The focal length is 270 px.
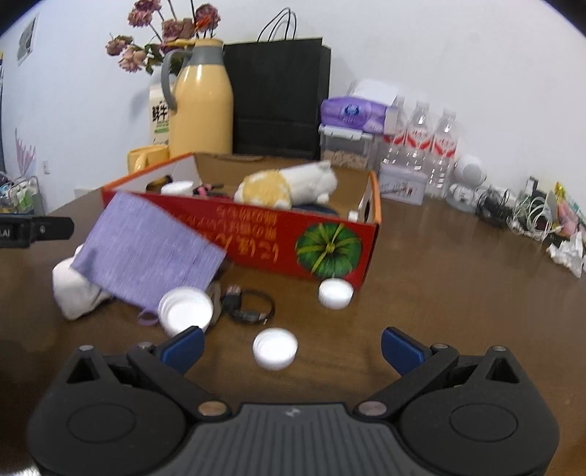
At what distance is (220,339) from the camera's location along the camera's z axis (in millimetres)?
195

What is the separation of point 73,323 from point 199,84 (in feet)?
1.515

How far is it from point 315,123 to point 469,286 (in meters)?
0.432

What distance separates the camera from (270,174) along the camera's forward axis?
30.8cm

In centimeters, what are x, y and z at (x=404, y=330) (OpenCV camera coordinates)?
(9.4, 5.6, 21.5)

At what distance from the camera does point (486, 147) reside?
0.502 m

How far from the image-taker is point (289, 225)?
236mm

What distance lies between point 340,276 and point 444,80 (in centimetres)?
58.0

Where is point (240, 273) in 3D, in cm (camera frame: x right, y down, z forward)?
(-5.3, 0.9, 26.4)

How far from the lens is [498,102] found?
43.0 cm

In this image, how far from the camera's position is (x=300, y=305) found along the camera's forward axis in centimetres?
23.5

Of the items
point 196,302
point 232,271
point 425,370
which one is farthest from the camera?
point 232,271

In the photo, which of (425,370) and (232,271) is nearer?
(425,370)

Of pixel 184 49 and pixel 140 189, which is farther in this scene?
pixel 184 49

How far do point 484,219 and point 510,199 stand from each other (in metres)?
0.099

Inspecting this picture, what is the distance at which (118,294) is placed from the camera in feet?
0.656

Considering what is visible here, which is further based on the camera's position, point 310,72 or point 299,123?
point 299,123

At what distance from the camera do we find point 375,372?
0.178m

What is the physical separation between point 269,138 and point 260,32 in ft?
1.077

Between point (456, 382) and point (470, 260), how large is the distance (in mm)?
327

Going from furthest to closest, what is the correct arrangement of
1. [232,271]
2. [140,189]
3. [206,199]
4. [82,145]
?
[82,145] → [140,189] → [232,271] → [206,199]

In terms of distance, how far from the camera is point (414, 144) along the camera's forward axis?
1.736 ft

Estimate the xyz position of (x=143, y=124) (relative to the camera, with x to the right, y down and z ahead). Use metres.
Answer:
(-0.522, -0.487, 0.751)
